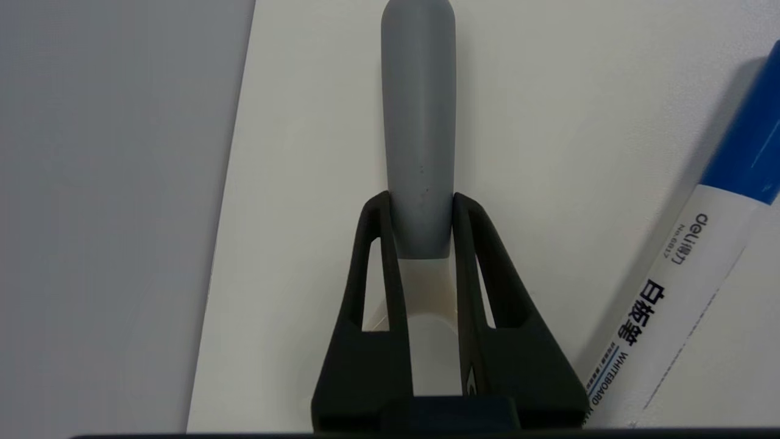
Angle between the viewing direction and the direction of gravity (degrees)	29
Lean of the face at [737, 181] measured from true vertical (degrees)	77
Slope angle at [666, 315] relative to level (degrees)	12
